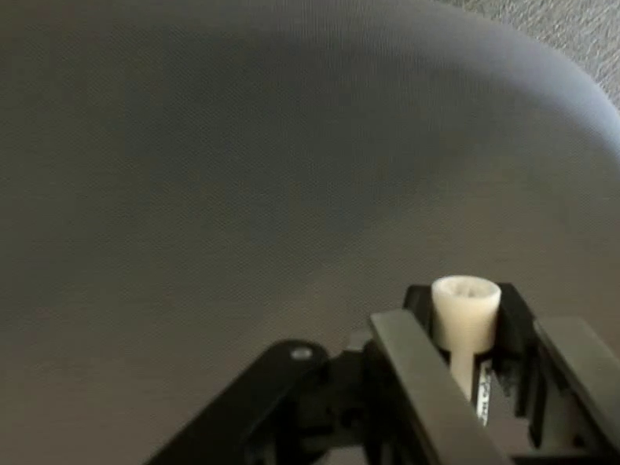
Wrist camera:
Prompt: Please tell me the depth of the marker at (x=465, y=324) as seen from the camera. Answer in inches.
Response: Approx. 5.5 in.

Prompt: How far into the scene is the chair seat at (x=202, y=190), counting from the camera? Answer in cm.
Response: Approx. 30.5 cm.

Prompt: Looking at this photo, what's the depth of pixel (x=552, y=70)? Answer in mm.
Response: Approx. 345 mm.

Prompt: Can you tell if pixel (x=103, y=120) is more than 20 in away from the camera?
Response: Nope.

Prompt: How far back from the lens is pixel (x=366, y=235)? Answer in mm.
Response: Approx. 323 mm.

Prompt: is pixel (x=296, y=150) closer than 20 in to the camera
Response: Yep.

